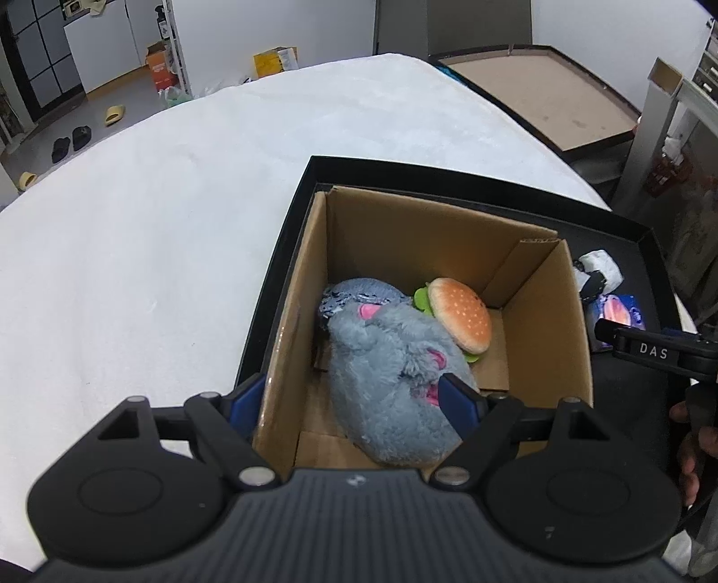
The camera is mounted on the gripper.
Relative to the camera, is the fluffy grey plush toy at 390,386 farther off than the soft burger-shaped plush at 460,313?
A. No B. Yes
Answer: A
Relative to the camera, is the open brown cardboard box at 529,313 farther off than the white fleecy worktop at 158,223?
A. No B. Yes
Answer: A
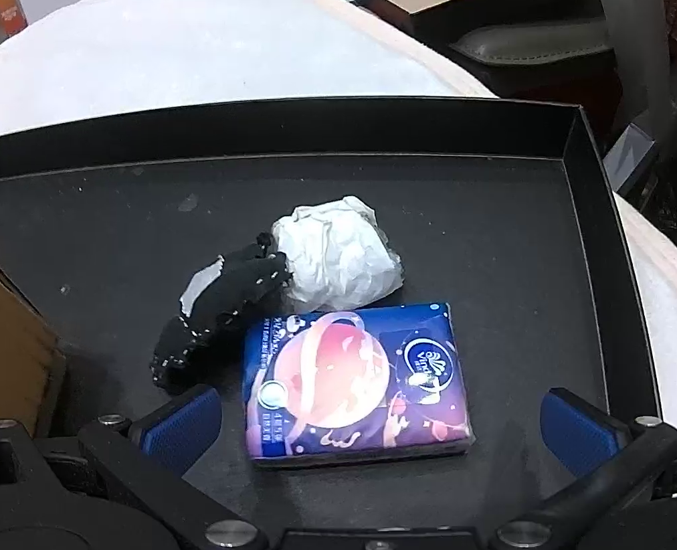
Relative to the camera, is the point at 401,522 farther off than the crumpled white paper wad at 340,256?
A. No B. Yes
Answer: A
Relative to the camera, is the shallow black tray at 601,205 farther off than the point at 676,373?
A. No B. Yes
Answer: B
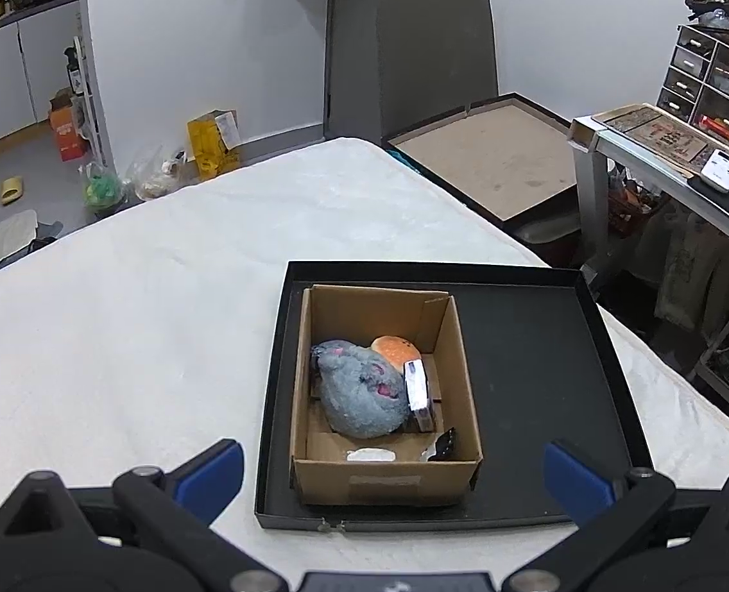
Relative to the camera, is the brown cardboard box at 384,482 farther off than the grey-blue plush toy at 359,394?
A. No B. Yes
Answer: A
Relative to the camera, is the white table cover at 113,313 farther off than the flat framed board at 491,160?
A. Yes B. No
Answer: B
